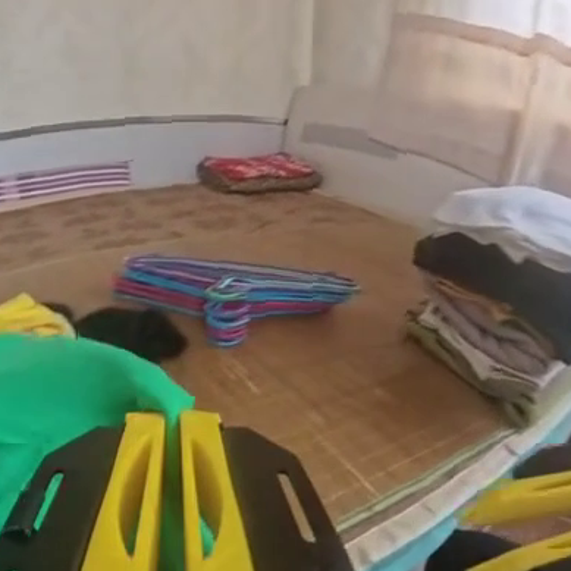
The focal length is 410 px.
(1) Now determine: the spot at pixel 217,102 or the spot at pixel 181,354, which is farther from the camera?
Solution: the spot at pixel 217,102
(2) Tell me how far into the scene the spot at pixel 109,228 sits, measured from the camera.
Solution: approx. 130.8 cm
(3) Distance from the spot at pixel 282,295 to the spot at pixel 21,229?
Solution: approx. 107.7 cm
